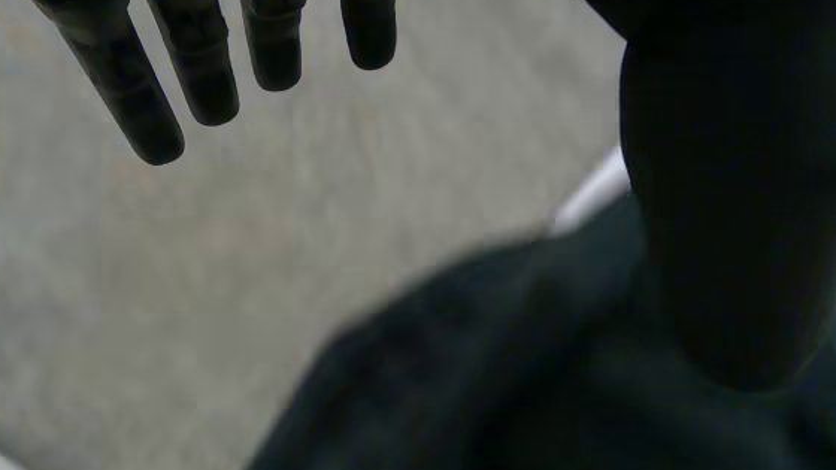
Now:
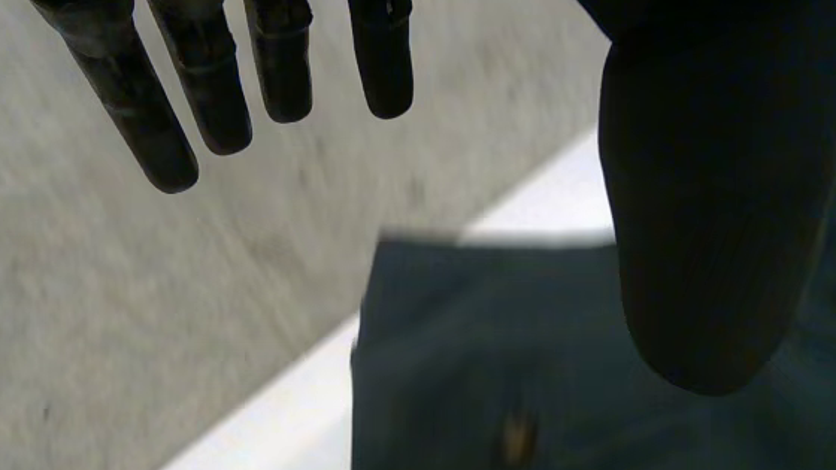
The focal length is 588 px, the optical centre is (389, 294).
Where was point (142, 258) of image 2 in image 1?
[449, 93]
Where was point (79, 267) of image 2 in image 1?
[401, 111]
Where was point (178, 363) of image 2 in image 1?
[494, 187]
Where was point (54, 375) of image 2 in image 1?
[400, 210]
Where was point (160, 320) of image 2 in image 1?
[473, 148]
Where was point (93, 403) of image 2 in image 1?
[434, 232]
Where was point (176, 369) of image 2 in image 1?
[493, 192]
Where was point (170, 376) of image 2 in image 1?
[490, 200]
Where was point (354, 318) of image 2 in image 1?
hidden
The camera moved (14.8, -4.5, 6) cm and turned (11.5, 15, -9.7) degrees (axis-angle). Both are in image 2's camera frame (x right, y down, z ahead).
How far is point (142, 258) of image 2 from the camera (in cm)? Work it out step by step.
Match in image 1: (449, 93)
Lens distortion: small
Without the rotation = (449, 93) rotated by (-11.5, -15, 9.7) degrees = (317, 217)
Disparity in x = 317 - 142 = 175 px
Pixels from centre = 317 - 389 = -72 px
Depth = (focal length * move right - pixels from centre * move ahead) / disparity = (588 * 14.8 - (-72) * 6) / 175 = (8702.4 - (-432)) / 175 = 9134.4 / 175 = 52.2 cm
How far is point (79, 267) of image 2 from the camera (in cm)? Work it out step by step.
Match in image 1: (401, 111)
Lens distortion: small
Without the rotation = (401, 111) rotated by (-11.5, -15, 9.7) degrees = (268, 223)
Disparity in x = 268 - 79 = 189 px
Pixels from centre = 268 - 389 = -121 px
Depth = (focal length * move right - pixels from centre * move ahead) / disparity = (588 * 14.8 - (-121) * 6) / 189 = (8702.4 - (-726)) / 189 = 9428.4 / 189 = 49.9 cm
